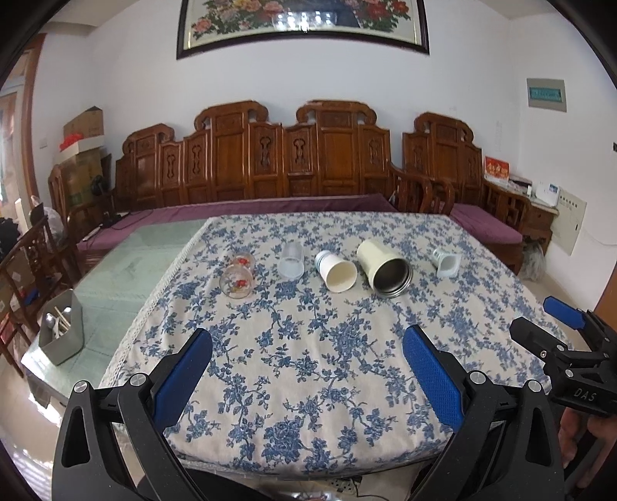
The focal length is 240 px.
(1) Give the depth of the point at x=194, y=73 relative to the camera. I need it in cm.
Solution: 114.2 centimetres
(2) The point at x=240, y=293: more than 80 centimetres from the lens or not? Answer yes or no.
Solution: no
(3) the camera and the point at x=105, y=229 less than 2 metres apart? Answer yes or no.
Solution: yes
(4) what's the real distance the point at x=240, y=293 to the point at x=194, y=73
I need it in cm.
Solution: 169.0 centimetres
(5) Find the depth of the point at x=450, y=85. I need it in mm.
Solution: 1158 millimetres
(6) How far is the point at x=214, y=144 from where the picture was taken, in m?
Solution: 1.364 metres
